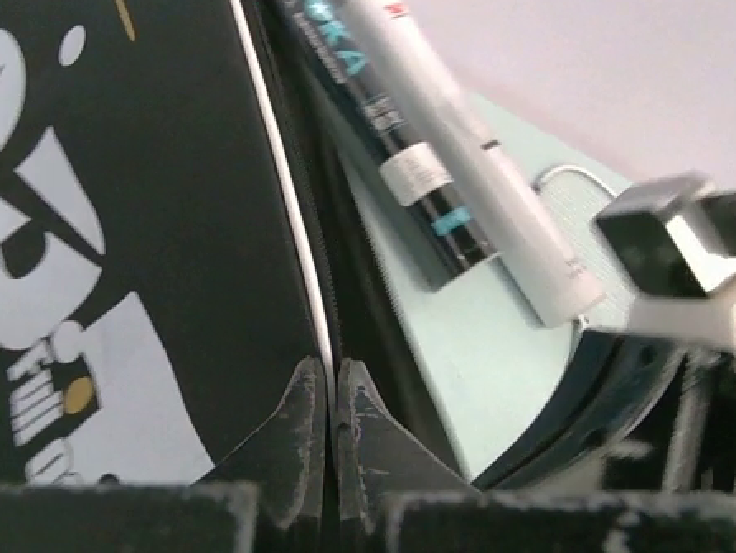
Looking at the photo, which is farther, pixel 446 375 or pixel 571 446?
pixel 446 375

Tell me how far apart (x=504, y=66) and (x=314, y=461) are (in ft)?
2.481

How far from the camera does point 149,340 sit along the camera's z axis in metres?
0.200

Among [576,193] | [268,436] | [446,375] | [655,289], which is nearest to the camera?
[268,436]

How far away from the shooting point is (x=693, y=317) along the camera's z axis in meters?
0.240

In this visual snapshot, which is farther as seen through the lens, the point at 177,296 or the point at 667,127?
the point at 667,127

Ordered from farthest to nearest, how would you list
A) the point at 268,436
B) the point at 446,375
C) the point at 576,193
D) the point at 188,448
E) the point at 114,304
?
the point at 576,193, the point at 446,375, the point at 114,304, the point at 188,448, the point at 268,436

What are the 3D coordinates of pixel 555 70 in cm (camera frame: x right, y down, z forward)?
(21.8, -24.2, 77.2)

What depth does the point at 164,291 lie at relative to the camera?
0.202m

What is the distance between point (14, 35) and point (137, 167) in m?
0.110

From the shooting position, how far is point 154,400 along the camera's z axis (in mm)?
194

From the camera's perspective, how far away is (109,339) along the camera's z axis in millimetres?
207

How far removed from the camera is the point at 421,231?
0.577 m

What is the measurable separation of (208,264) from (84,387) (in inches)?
2.38

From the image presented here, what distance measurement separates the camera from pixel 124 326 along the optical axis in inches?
8.10

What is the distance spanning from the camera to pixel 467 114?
653mm

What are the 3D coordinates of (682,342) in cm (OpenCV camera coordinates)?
(11.0, 2.3, 22.9)

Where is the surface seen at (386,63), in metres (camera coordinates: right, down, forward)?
(0.018, -0.215, 0.658)

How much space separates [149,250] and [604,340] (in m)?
0.173

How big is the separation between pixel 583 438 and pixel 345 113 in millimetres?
427

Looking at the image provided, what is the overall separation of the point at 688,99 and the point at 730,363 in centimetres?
67.2

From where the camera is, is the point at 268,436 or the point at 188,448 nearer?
the point at 268,436

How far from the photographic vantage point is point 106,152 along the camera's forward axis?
0.751 ft
